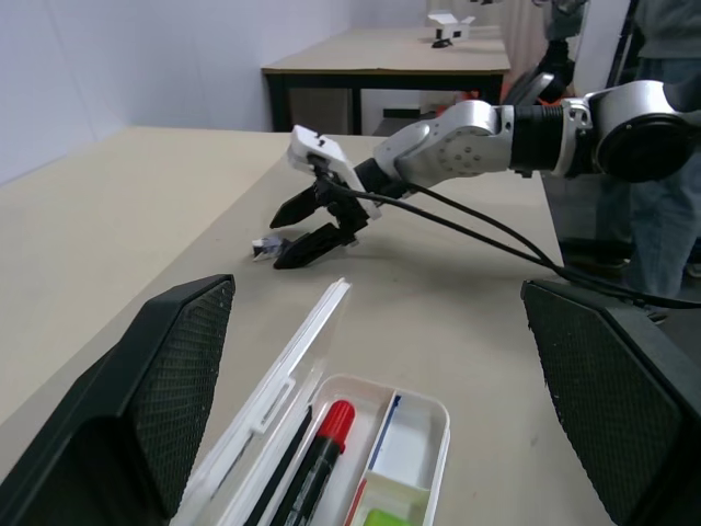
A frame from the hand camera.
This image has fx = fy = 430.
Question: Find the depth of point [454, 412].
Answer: 28 cm

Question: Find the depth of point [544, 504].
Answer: 22 cm

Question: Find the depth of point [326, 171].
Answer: 39 cm

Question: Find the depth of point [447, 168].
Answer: 39 cm

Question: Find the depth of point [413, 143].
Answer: 39 cm

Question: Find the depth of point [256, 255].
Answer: 44 cm

